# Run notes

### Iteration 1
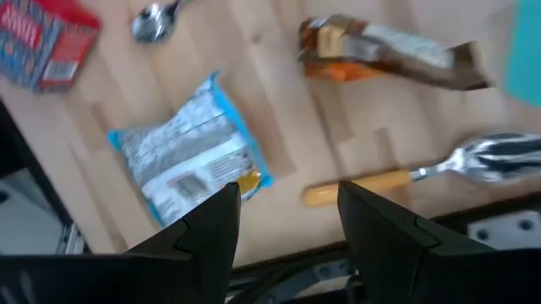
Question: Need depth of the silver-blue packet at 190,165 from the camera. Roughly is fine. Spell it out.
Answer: twenty-three centimetres


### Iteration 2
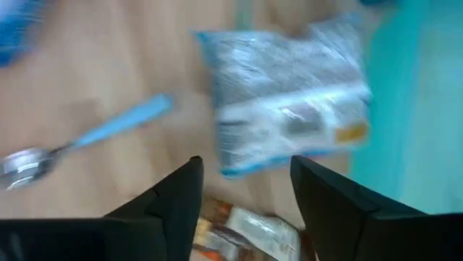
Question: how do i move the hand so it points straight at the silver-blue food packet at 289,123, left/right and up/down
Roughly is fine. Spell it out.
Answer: right: three centimetres, up: zero centimetres

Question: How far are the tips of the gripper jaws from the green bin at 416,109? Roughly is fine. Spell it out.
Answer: twenty centimetres

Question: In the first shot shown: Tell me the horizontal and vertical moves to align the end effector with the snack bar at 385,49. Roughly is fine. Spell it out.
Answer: right: six centimetres, up: five centimetres


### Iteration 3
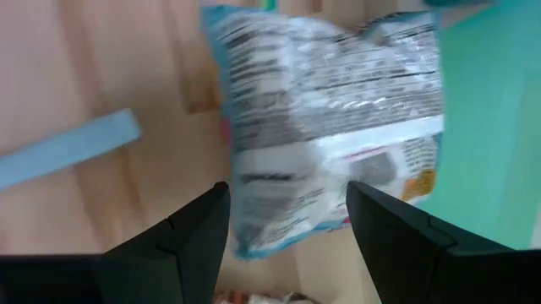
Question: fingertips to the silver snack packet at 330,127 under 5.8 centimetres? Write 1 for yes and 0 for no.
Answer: 1


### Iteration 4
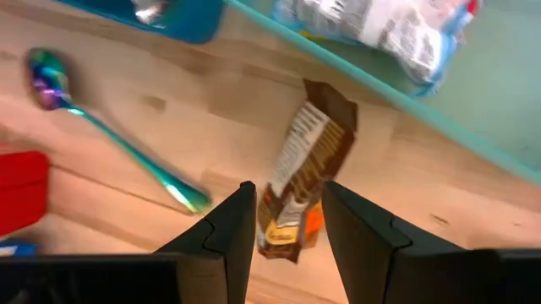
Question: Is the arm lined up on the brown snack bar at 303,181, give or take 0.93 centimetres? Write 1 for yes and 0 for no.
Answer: 0

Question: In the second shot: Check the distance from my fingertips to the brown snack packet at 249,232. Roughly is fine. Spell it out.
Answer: ten centimetres


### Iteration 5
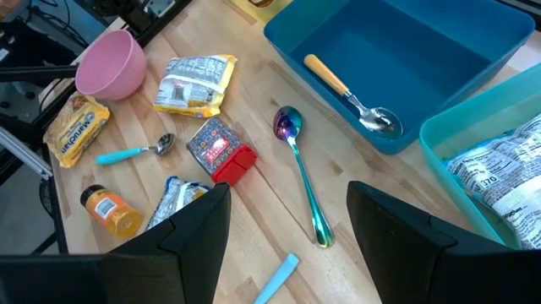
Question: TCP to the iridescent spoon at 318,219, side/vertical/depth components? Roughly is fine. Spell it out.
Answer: right: five centimetres, down: thirteen centimetres, forward: eighteen centimetres

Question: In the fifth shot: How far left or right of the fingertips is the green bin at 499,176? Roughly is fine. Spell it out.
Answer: right: nineteen centimetres


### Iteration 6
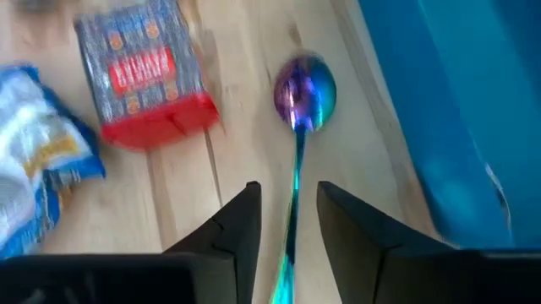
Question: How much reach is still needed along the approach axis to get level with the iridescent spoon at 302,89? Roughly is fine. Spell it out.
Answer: nine centimetres

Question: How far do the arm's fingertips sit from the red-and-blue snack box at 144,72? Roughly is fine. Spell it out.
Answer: twelve centimetres

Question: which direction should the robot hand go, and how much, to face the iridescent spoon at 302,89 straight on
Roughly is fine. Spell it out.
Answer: right: one centimetre, up: three centimetres

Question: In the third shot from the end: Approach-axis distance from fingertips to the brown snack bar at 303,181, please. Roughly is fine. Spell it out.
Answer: five centimetres

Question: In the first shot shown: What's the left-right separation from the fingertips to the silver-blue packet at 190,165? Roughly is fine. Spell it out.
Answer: left: eight centimetres

